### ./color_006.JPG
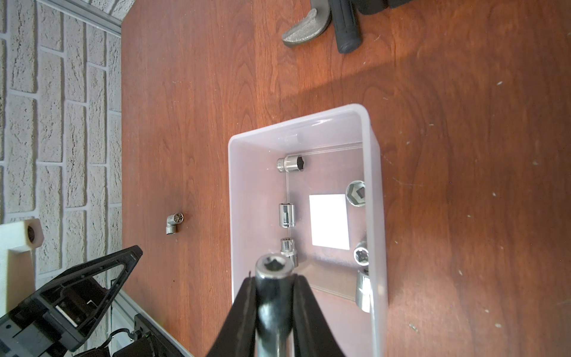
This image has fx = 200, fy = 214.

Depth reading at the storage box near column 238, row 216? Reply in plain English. Seen from the camera, the storage box near column 238, row 216 lies at a depth of 16.8 centimeters.
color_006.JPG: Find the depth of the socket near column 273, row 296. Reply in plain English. The z-distance from the camera to the socket near column 273, row 296 is 7.3 centimeters.
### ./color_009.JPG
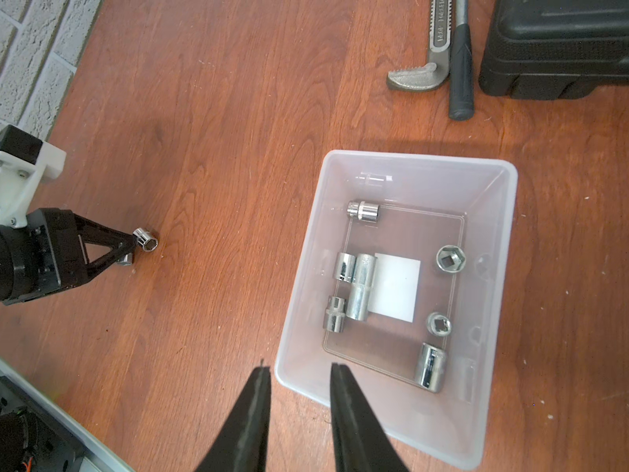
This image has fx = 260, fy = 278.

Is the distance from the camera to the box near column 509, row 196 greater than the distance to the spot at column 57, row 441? Nope.
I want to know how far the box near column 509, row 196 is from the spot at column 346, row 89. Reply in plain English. The real-world distance between the box near column 509, row 196 and the spot at column 346, row 89 is approximately 19.4 centimeters.
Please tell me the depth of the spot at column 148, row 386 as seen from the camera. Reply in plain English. In camera coordinates, the spot at column 148, row 386 has a depth of 27.5 centimeters.
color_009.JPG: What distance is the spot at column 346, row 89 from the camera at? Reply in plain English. Along the camera's viewing axis, the spot at column 346, row 89 is 27.8 centimeters out.
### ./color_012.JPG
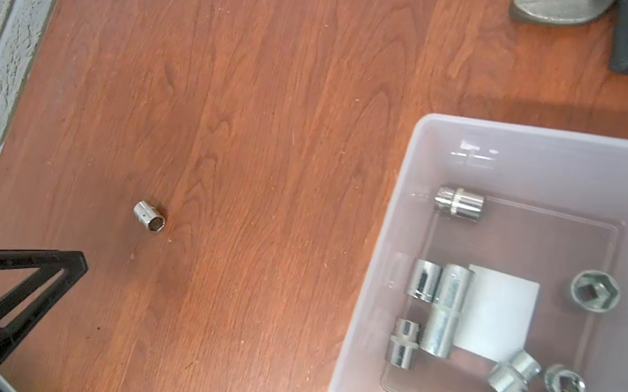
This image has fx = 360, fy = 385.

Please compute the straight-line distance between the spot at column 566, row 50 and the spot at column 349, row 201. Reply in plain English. From the spot at column 566, row 50 to the spot at column 349, row 201 it is 15.5 centimeters.
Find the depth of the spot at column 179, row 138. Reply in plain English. The z-distance from the camera to the spot at column 179, row 138 is 35.2 centimeters.
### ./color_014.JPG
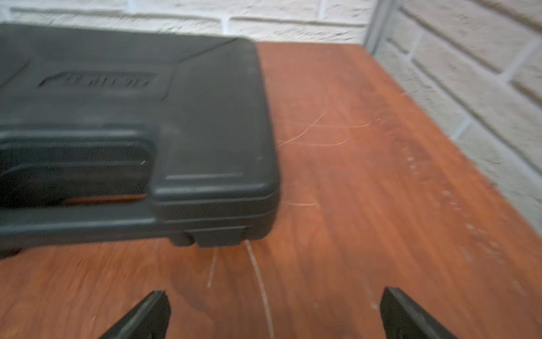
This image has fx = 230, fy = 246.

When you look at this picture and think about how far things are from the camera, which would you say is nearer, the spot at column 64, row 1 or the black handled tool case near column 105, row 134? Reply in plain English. From the camera's viewpoint, the closer of the spot at column 64, row 1 and the black handled tool case near column 105, row 134 is the black handled tool case near column 105, row 134.
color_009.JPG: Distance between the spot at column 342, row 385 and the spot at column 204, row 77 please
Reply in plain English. The segment joining the spot at column 342, row 385 and the spot at column 204, row 77 has a length of 40.9 centimeters.
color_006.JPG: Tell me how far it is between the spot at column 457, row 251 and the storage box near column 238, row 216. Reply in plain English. Straight-line distance, the spot at column 457, row 251 to the storage box near column 238, row 216: 15.7 centimeters.
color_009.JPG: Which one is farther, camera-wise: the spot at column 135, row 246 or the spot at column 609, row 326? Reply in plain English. Of the spot at column 135, row 246 and the spot at column 609, row 326, the one with the larger depth is the spot at column 135, row 246.
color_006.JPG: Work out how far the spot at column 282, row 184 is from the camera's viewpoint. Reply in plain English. The camera sees the spot at column 282, row 184 at a depth of 21.2 centimeters.
